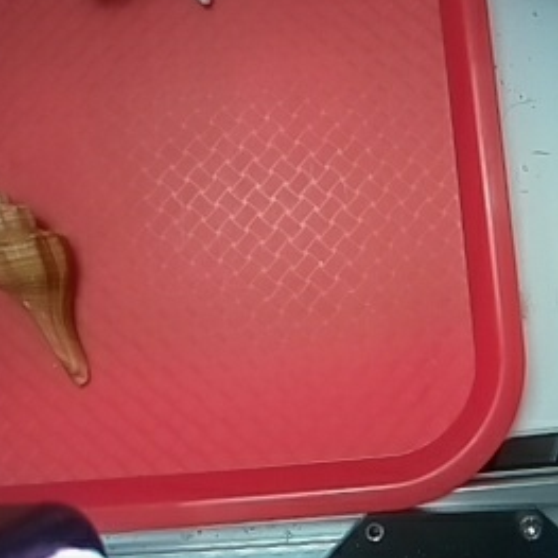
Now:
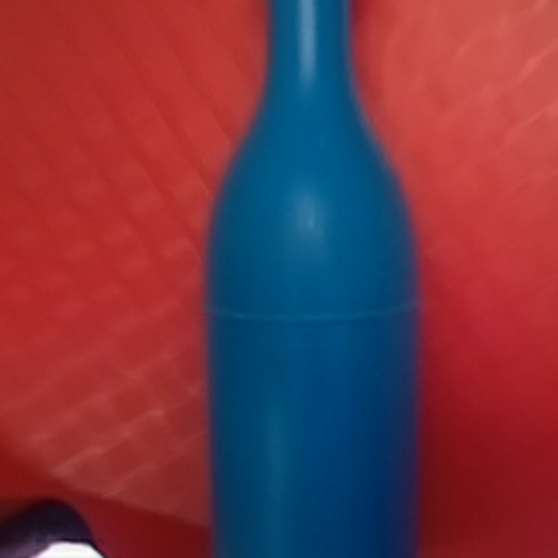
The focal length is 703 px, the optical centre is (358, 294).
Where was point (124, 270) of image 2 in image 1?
out of view
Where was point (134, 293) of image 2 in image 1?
out of view
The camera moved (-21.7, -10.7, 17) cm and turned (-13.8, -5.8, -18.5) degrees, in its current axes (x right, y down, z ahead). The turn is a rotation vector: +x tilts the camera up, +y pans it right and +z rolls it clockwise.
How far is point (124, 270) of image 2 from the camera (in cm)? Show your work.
Same point in image 1: out of view, so can't triangulate
Estimated depth ≈ 14.8 cm
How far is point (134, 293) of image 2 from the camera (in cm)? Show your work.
Same point in image 1: out of view, so can't triangulate
Estimated depth ≈ 14.9 cm
